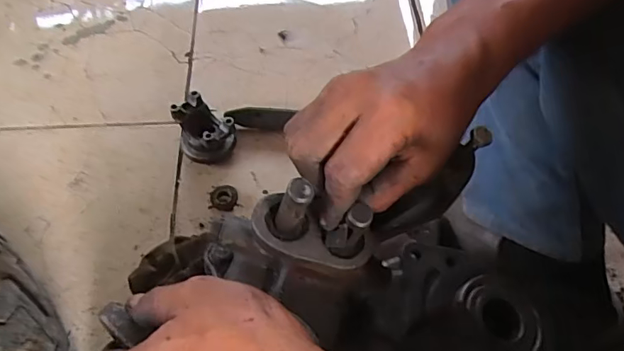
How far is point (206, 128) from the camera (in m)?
0.684
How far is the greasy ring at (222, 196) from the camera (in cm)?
70.5
